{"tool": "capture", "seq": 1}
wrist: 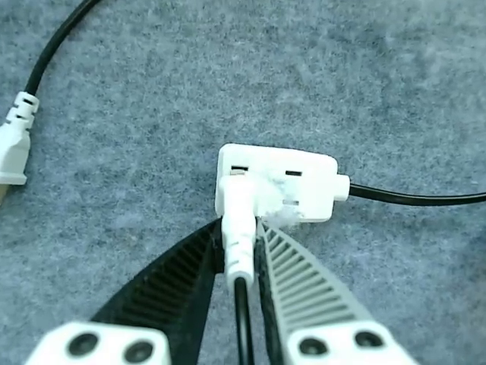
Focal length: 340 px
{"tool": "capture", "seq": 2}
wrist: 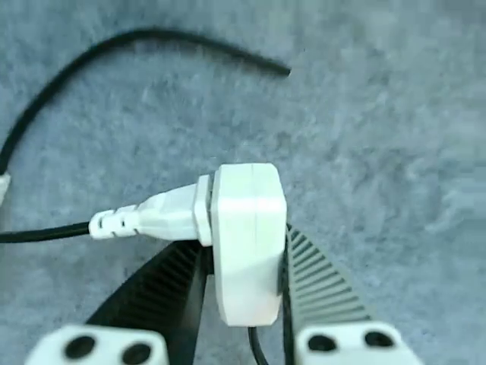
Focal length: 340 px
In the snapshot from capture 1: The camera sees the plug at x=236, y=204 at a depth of 12 centimeters.
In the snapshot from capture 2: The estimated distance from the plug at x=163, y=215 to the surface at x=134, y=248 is 5 centimeters.
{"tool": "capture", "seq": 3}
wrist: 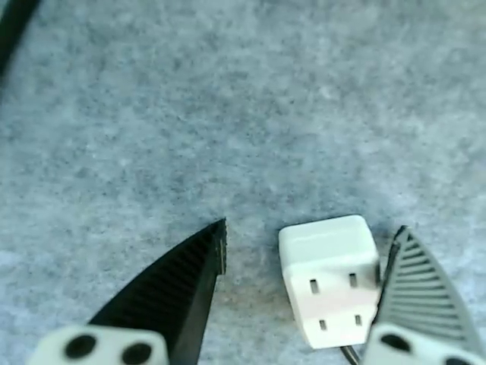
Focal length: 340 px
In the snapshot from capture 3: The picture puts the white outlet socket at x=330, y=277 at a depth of 10 centimeters.
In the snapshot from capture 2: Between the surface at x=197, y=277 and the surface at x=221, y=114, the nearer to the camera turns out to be the surface at x=197, y=277.
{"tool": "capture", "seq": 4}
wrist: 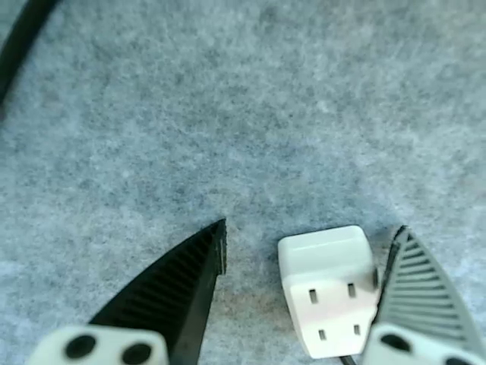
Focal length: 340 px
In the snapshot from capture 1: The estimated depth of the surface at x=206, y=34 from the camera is 15 centimeters.
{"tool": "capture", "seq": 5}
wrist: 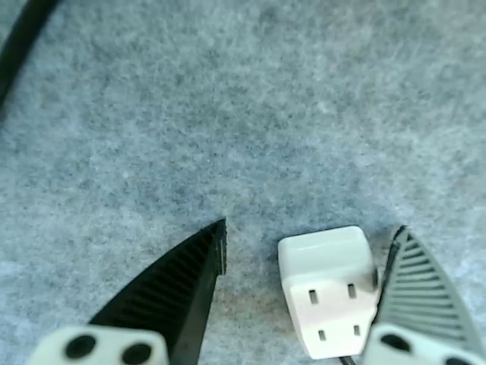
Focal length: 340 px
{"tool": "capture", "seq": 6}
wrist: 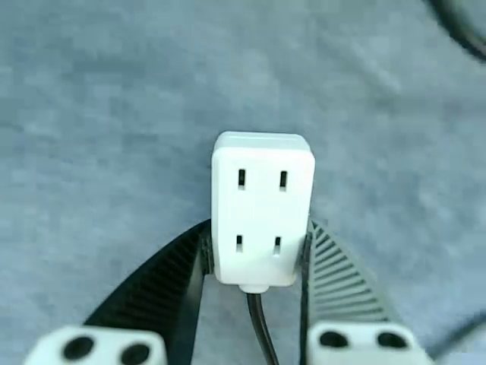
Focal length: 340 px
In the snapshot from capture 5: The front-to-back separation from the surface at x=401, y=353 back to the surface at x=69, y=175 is 4 centimeters.
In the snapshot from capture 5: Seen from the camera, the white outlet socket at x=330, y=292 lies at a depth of 11 centimeters.
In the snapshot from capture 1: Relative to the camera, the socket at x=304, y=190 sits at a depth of 14 centimeters.
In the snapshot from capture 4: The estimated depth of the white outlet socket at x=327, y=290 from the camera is 11 centimeters.
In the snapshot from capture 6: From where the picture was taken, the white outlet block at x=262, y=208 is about 11 centimeters away.
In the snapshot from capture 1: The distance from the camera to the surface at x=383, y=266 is 16 centimeters.
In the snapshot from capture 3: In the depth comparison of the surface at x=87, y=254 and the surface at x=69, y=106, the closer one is the surface at x=69, y=106.
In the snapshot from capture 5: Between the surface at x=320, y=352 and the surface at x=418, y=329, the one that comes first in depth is the surface at x=418, y=329.
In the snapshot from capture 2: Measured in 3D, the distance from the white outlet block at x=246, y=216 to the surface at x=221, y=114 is 5 centimeters.
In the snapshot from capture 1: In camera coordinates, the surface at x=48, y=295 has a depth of 15 centimeters.
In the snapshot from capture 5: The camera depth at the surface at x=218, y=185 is 11 centimeters.
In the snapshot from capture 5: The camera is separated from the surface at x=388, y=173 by 11 centimeters.
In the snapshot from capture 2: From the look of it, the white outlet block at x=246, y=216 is 10 centimeters from the camera.
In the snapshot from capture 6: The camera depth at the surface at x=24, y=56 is 12 centimeters.
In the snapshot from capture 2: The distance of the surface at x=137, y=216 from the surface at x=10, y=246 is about 8 centimeters.
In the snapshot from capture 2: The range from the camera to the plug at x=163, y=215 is 10 centimeters.
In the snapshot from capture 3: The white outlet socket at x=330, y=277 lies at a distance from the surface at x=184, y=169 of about 6 centimeters.
